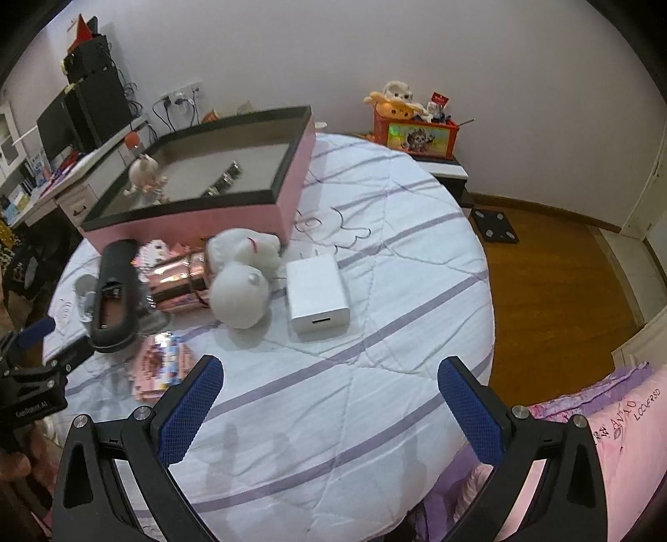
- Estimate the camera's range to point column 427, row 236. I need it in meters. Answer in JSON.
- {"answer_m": 0.222}
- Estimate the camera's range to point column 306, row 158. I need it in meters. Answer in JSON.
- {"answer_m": 0.294}
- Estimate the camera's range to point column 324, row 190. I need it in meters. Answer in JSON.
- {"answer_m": 0.271}
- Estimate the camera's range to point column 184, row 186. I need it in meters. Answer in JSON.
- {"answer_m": 0.306}
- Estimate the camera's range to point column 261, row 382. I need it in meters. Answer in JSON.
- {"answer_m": 0.157}
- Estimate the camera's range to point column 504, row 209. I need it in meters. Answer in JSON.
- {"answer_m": 1.334}
